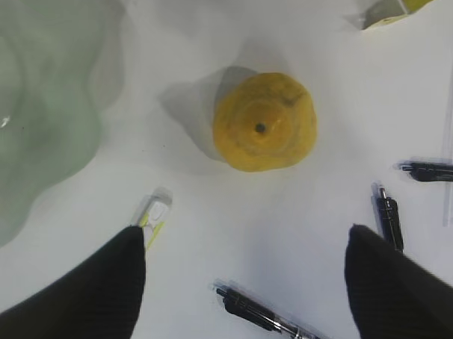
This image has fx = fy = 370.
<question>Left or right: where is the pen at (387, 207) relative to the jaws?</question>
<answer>Looks like right.</answer>
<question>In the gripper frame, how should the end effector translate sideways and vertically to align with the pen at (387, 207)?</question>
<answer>It's 11.8 centimetres to the right and 7.5 centimetres down.</answer>
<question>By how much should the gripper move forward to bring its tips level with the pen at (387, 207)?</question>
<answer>16.8 centimetres more.</answer>
